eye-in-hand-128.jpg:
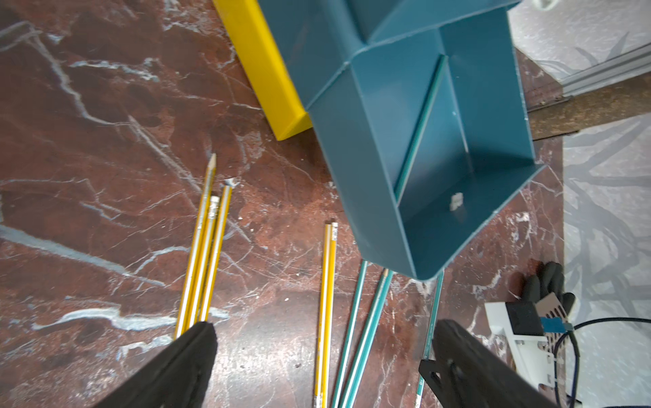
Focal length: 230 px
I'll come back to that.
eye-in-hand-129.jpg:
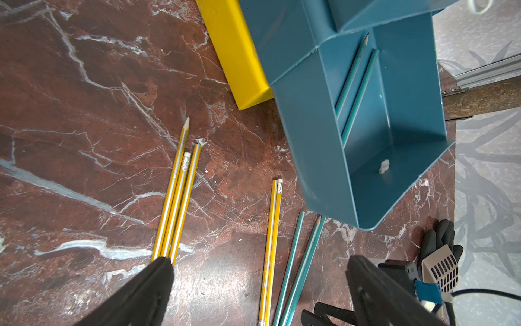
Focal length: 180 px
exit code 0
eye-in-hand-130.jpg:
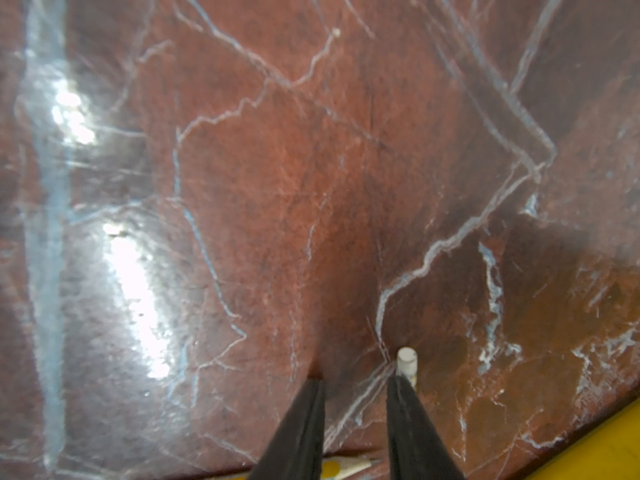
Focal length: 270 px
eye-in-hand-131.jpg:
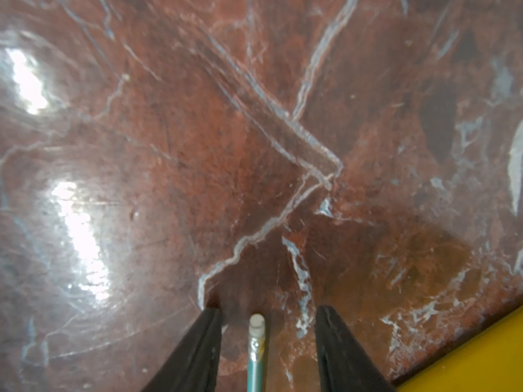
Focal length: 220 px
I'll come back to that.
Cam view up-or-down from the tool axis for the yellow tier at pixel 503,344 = down
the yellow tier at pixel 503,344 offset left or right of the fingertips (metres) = 0.125 right
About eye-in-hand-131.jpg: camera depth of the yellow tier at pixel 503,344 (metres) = 0.118
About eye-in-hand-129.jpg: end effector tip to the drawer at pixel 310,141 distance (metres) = 0.095
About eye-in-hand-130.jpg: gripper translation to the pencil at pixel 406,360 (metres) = 0.018 right, 0.007 up, 0.007 forward
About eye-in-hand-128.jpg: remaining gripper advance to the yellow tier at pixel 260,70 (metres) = 0.157
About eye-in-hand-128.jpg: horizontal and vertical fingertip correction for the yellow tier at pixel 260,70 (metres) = 0.054 left, 0.095 up
